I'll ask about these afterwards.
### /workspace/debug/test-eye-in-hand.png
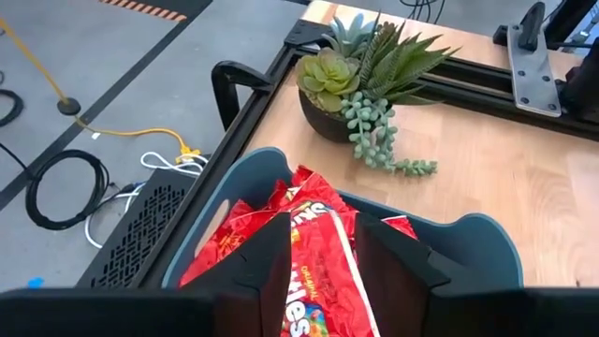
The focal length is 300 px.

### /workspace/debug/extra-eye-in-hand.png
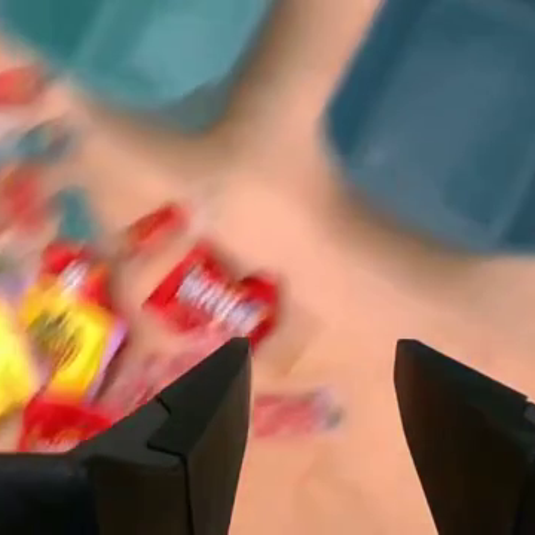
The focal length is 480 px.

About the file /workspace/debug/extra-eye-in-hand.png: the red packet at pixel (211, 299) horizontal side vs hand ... Left.
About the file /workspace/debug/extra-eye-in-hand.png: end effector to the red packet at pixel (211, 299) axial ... 18 cm.
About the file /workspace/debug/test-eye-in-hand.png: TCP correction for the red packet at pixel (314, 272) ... Left by 0 cm, then down by 5 cm.
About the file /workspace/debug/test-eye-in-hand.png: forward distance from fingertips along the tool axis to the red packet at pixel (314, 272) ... 4 cm.
